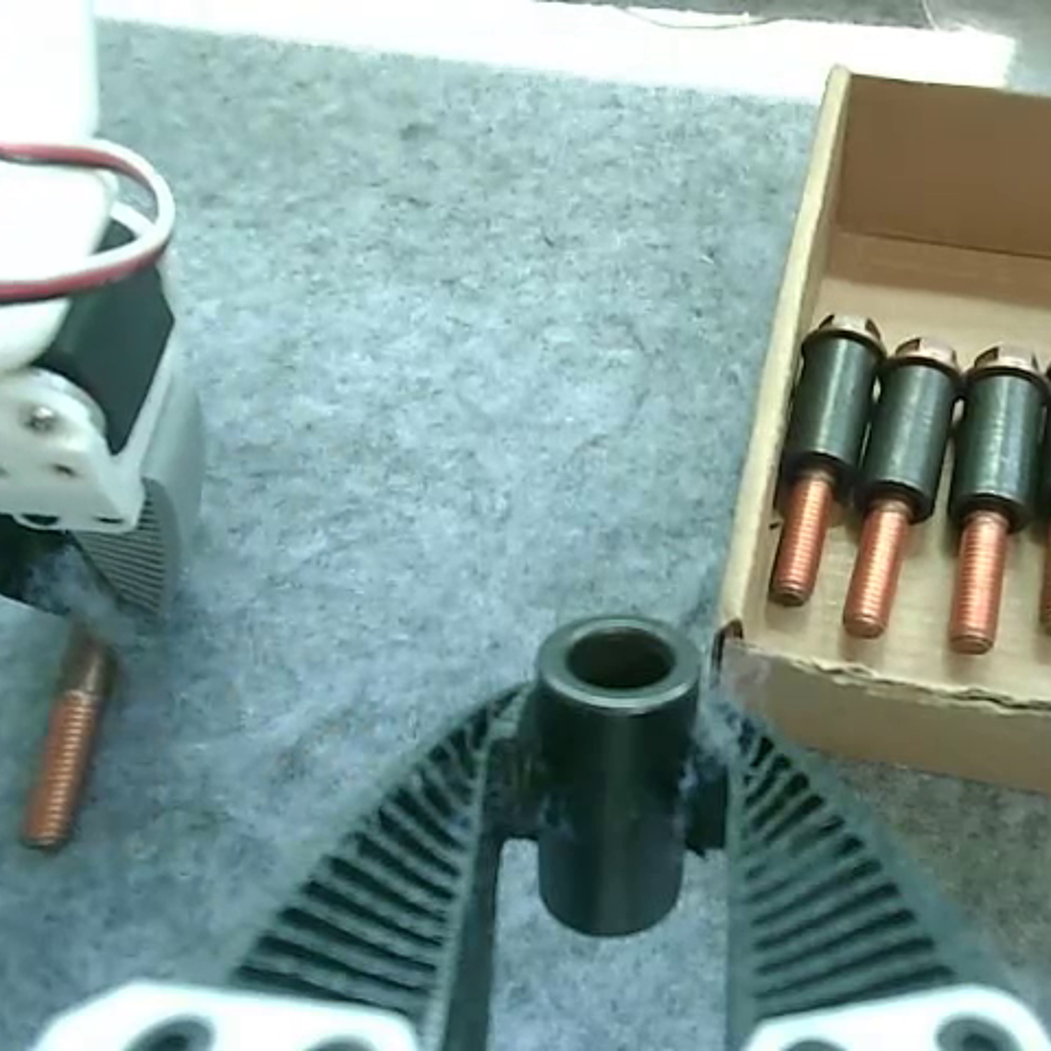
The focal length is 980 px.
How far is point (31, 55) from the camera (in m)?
0.14
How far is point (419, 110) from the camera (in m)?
0.31
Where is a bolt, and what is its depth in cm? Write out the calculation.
Pixel: (64, 734)
Edge pixels: (41, 846), (96, 638)
Apparent size = √((96 − 41)² + (846 − 638)²) = 215 px
Actual size ≈ 4.2 cm
Depth = focal length × actual size / apparent size = 980 × 4.2 / 215 = 19.1 cm
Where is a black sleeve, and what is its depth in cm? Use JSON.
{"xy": [616, 767], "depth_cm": 11.2}
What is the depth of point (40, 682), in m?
0.21
